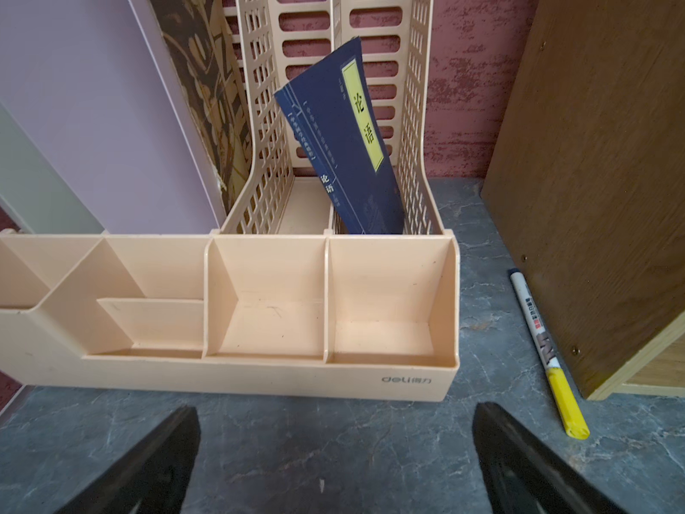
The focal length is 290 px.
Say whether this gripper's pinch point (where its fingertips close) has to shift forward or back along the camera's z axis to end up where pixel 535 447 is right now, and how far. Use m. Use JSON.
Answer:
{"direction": "back", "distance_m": 0.023}

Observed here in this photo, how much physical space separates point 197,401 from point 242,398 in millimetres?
34

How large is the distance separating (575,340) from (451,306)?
0.106 m

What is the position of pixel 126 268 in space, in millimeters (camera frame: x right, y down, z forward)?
(-166, 8, 217)

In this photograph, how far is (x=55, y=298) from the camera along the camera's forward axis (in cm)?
16.7

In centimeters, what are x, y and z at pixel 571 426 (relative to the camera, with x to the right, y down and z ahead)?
(14.6, 10.1, 18.7)

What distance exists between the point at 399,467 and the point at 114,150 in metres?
0.256

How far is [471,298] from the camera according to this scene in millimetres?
274

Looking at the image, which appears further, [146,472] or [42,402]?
[42,402]

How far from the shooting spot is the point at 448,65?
38.1 cm

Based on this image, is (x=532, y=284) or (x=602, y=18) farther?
(x=532, y=284)

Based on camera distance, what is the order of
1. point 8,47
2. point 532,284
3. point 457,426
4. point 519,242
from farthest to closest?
1. point 519,242
2. point 532,284
3. point 457,426
4. point 8,47

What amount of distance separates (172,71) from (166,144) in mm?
40

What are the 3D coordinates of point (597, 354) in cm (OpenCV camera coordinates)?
(16.8, 6.0, 19.3)

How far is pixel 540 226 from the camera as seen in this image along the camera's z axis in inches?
10.21

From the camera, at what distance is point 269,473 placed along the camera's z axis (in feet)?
0.598

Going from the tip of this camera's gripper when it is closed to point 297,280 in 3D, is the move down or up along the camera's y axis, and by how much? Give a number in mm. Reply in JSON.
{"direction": "up", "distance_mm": 33}

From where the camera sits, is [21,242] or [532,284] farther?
[532,284]

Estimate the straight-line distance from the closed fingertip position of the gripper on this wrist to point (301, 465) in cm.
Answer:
11.9

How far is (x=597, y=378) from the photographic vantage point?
0.194 meters

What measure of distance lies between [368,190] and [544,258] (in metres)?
0.161

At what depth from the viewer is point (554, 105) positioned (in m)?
0.248

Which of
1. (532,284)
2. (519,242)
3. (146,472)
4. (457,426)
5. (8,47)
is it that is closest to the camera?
(146,472)

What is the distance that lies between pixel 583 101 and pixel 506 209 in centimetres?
12.6

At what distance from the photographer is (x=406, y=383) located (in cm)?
18.8

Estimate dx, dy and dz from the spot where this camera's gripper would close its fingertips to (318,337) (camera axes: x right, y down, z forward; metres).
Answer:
(-0.016, 0.005, 0.115)

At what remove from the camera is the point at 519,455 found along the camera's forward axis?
2.90 inches
